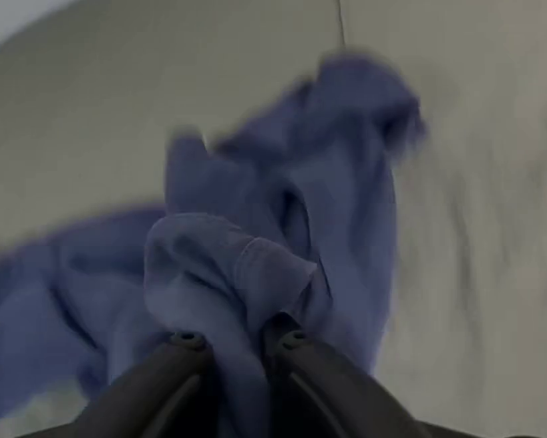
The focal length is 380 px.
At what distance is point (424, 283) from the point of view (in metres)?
0.227

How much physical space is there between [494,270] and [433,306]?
1.84 inches

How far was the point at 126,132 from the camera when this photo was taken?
36.7 centimetres

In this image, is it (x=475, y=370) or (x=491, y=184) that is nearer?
(x=475, y=370)

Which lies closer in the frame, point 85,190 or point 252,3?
point 85,190

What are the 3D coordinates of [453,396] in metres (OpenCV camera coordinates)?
(0.103, 0.103, 0.190)

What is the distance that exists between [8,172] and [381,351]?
0.449 metres

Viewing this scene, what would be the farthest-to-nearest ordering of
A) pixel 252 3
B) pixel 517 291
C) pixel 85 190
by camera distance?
pixel 252 3 → pixel 85 190 → pixel 517 291

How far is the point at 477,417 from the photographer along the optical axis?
18.0 centimetres

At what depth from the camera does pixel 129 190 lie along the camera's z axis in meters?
0.324

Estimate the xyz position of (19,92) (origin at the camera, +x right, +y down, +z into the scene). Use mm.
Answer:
(-417, -196, 503)

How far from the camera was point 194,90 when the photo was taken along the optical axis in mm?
373

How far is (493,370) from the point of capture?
0.190 meters

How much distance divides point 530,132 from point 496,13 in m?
0.175

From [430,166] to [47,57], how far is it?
2.066 feet

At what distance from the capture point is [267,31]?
39.8 cm

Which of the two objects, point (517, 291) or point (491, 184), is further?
point (491, 184)

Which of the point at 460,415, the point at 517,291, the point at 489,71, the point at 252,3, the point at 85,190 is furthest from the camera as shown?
the point at 252,3

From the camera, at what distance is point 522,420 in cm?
17.1

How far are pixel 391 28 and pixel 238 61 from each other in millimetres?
168

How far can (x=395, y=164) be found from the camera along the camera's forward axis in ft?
0.893

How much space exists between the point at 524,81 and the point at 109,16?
24.74 inches

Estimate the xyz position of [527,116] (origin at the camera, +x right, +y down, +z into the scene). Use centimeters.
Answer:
(21.2, -7.5, 26.2)
